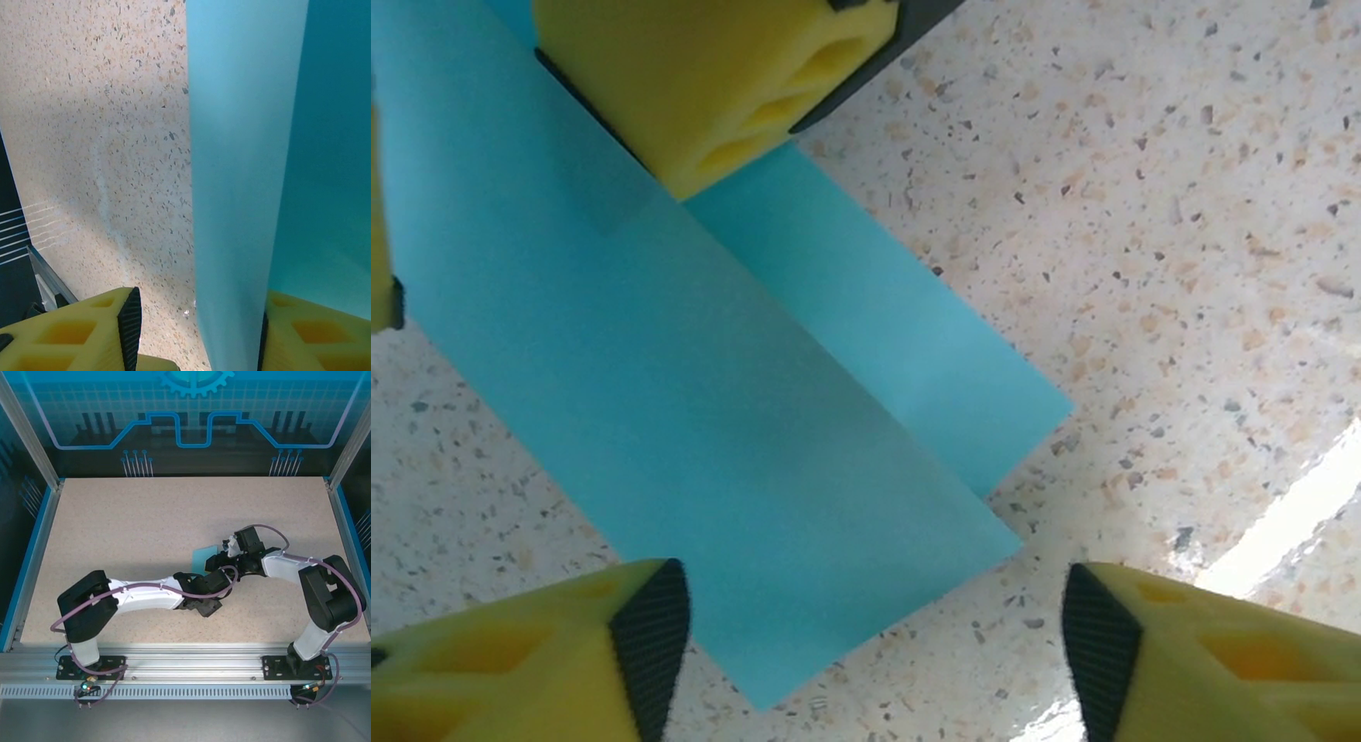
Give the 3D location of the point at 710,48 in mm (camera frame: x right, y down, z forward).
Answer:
(-17, -35, 65)

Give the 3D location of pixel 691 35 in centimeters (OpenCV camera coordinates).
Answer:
(-1.9, -3.7, 6.6)

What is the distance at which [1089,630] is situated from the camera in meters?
0.083

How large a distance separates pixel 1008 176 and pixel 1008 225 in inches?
0.40

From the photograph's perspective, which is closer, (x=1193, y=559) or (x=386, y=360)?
(x=1193, y=559)

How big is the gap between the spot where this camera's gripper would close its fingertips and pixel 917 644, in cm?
4.6

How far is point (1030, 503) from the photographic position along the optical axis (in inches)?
4.87

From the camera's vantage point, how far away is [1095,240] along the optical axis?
0.393 feet

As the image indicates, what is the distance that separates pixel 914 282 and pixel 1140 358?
0.158ft

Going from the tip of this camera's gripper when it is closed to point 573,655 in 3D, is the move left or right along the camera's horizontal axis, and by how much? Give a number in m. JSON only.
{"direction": "left", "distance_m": 0.032}

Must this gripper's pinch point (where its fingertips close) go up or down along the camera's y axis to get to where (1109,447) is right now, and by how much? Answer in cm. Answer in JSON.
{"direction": "up", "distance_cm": 1.9}

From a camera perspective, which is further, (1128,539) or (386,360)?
(386,360)

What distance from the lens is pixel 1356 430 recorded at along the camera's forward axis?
111 mm

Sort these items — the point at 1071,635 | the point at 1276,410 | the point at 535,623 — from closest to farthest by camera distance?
the point at 535,623 < the point at 1071,635 < the point at 1276,410

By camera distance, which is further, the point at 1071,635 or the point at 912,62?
the point at 912,62

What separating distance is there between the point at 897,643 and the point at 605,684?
77mm

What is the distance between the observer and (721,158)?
86 millimetres

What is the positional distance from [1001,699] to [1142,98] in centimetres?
12.6

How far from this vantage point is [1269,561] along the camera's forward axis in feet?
0.375

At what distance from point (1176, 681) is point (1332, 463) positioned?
0.253ft

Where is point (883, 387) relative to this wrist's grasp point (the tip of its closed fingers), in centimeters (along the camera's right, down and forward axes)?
(0.3, -3.1, 3.7)

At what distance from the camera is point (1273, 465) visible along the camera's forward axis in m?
0.114

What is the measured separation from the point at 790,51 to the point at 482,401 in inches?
5.31

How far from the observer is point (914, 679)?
0.130 metres

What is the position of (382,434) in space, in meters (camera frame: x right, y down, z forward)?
(-0.129, 0.017, 0.160)

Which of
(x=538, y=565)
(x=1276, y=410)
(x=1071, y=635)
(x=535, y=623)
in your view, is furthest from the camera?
(x=538, y=565)

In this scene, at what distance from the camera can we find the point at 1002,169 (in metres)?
0.123
